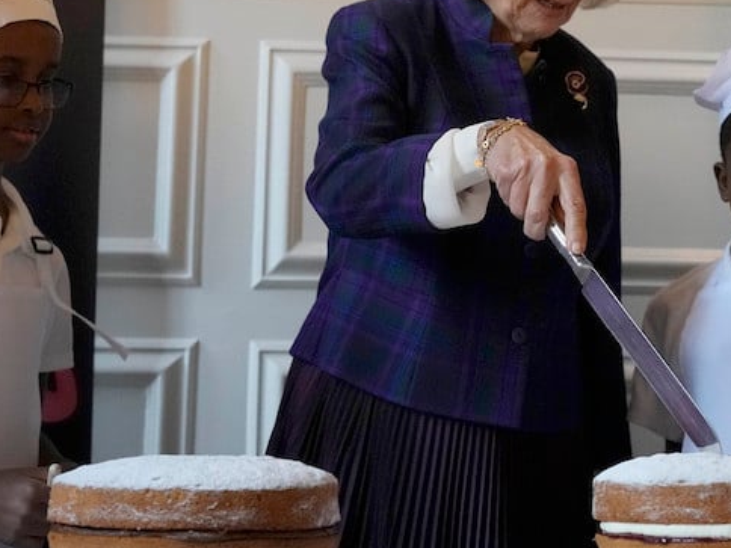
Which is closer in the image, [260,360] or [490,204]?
[490,204]

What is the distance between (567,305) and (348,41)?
1.62 ft

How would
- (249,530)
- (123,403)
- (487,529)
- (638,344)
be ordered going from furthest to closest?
(123,403) > (487,529) > (638,344) > (249,530)

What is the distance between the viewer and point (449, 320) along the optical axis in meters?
2.30

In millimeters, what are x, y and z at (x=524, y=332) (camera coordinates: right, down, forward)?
(221, 81, 2318)

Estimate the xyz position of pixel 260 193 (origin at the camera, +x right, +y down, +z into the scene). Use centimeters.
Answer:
(-21, -16, 341)

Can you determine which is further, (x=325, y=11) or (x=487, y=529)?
(x=325, y=11)

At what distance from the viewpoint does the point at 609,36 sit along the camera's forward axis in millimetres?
3448

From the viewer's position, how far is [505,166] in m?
1.98

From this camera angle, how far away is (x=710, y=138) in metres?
3.45

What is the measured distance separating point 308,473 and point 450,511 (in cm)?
76

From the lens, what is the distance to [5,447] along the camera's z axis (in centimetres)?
242

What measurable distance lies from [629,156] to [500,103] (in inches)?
42.9

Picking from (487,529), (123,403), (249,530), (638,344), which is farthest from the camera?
(123,403)

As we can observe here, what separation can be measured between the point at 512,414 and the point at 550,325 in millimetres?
149

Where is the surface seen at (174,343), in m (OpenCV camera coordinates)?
(-0.38, 0.14, 3.40)

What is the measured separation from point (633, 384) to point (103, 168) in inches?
48.7

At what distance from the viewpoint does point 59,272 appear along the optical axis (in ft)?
8.81

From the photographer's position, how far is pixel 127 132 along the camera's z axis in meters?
3.42

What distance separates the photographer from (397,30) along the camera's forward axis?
2.39m

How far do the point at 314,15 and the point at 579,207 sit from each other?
5.31 feet

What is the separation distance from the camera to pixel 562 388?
235 centimetres

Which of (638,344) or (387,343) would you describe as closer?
(638,344)
